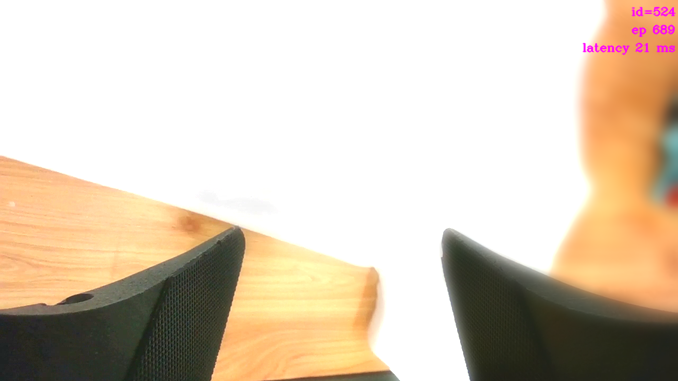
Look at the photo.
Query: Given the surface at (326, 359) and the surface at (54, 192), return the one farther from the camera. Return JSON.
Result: {"answer": "surface at (326, 359)"}
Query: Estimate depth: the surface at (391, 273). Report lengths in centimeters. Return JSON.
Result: {"answer_cm": 30.0}
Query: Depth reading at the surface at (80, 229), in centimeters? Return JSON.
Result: {"answer_cm": 21.3}
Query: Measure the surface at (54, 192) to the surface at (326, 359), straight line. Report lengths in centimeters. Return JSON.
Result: {"answer_cm": 22.5}
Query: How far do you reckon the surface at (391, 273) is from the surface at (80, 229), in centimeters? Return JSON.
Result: {"answer_cm": 22.9}
